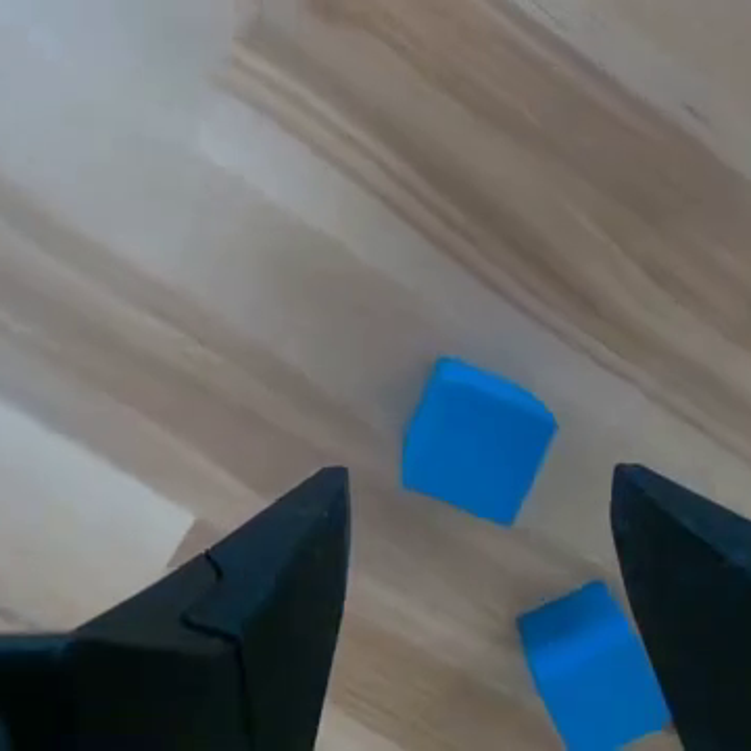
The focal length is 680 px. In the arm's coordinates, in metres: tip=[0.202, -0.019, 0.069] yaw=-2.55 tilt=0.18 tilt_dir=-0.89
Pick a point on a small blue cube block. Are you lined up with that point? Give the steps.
Small blue cube block: pixel (482, 426)
Spot straight below the gripper: (472, 406)
Error right in the picture ≈ 0.002 m
Error up in the picture ≈ -0.005 m
Picture right, in the arm's axes = (cos(yaw), sin(yaw)) = (cos(-2.55), sin(-2.55)) = (-0.830, -0.558)
Picture up, in the arm's axes = (-sin(yaw), cos(yaw)) = (0.558, -0.830)
Move = error right * picture right + error up * picture up = 0.002 * (-0.830, -0.558) + (-0.005) * (0.558, -0.830) = (-0.004, 0.003) m
New position = tip + move = (0.202, -0.019) + (-0.004, 0.003) = (0.198, -0.016) m
Length of the move = sqrt((-0.004)^2 + 0.003^2) = 0.005 m
Lined up (within 0.02 m)? 0.005 < 0.02, so yes
